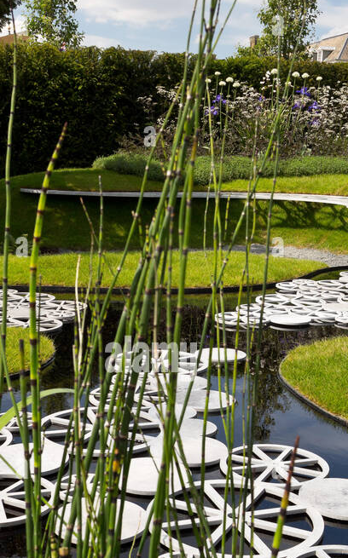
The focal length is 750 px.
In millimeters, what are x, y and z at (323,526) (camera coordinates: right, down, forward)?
(464, 762, 2237)

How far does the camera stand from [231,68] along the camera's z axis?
45.2 feet

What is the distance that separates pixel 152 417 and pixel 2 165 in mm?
10043

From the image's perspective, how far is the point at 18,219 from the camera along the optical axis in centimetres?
926

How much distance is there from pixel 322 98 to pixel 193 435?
33.5ft

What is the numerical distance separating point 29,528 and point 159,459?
6.04 feet

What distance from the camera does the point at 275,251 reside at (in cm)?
765

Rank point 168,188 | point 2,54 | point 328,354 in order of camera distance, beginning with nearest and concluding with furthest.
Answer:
1. point 168,188
2. point 328,354
3. point 2,54

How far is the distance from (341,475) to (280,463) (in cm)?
23

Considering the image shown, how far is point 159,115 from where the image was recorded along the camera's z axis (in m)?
13.4

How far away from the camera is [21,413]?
826mm

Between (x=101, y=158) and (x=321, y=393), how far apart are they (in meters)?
8.43

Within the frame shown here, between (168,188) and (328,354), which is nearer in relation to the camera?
(168,188)

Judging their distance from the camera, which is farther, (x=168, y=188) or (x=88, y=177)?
(x=88, y=177)

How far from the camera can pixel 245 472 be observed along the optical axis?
0.97m

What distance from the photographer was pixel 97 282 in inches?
34.7

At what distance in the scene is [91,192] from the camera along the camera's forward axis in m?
9.42

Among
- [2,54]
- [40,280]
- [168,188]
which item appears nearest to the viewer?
[168,188]

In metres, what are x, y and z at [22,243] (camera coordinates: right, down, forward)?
(-0.33, -0.08, 1.66)

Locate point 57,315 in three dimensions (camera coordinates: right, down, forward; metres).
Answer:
(-0.80, 0.25, 5.14)

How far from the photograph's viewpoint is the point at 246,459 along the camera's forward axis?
1.02m

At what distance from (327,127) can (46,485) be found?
1069cm

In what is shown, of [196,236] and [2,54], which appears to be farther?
[2,54]
